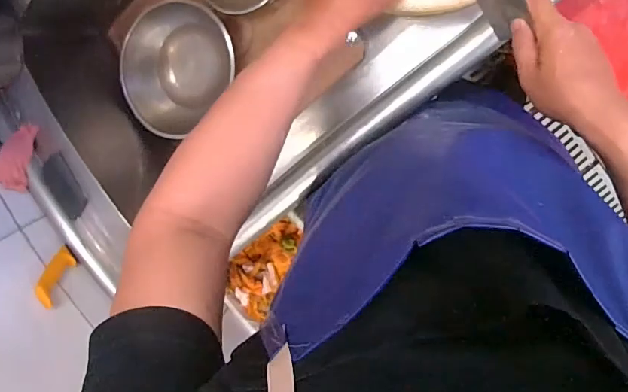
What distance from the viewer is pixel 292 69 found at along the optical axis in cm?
42.2

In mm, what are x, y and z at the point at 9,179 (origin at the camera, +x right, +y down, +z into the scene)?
(-570, -9, 723)

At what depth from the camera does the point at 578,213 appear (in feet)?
0.888

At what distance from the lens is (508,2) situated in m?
0.389

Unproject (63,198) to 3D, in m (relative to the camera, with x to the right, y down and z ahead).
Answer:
(-0.482, 0.019, 0.794)

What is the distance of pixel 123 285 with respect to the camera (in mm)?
325

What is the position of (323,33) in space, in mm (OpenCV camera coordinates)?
(6, -155, 430)

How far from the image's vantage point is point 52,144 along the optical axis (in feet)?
2.584

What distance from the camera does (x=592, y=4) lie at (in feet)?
2.349

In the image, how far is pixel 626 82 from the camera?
739 millimetres

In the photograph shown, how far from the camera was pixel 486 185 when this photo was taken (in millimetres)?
267

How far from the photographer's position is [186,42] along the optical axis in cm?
98.4
